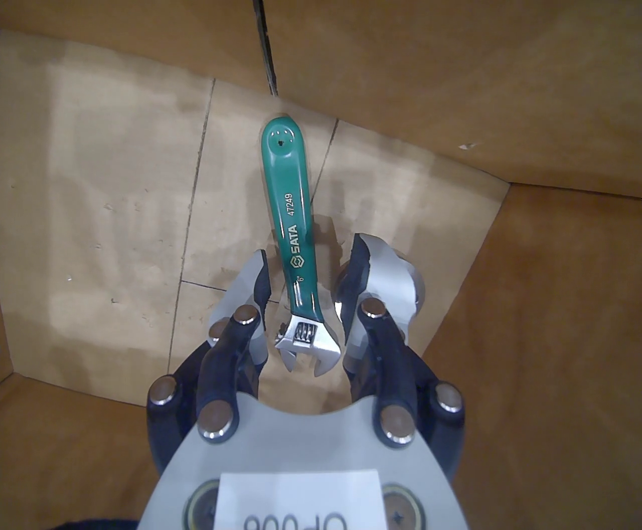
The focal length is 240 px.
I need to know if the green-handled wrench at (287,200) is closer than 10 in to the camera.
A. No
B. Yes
B.
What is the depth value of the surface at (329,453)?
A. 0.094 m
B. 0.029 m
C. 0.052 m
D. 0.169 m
C.
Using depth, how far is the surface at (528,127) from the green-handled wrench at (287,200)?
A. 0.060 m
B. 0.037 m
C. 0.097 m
C.
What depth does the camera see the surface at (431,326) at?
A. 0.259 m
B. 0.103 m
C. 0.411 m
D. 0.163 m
D.
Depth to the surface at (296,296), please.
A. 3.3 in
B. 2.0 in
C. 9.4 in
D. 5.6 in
D.
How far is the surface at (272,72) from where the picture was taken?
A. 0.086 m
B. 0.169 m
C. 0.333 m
A.
